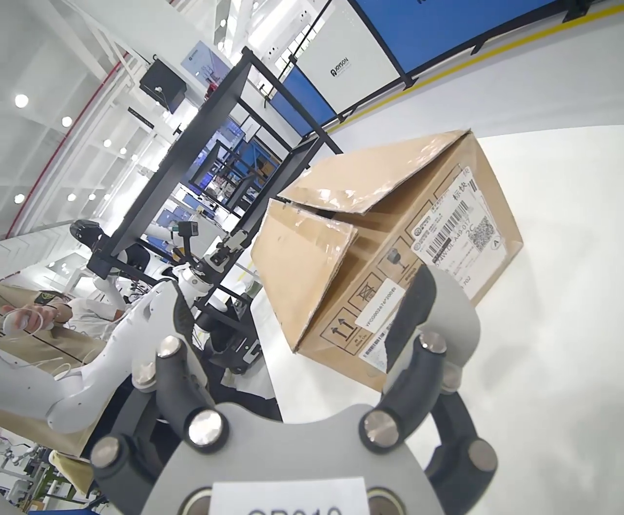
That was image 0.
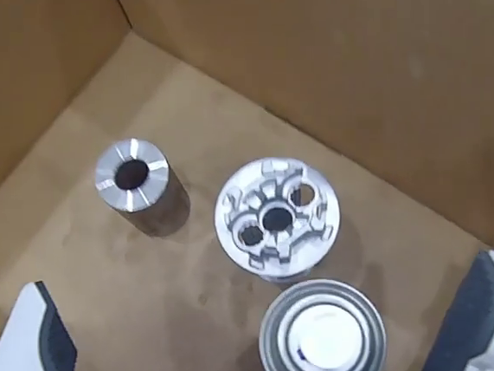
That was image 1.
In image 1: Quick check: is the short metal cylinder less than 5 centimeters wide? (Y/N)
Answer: Y
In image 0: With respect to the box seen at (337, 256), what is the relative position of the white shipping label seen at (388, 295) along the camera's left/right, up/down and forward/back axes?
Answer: Right 4.9 centimeters / down 3.5 centimeters / forward 1.5 centimeters
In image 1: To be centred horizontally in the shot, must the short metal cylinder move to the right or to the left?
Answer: Right
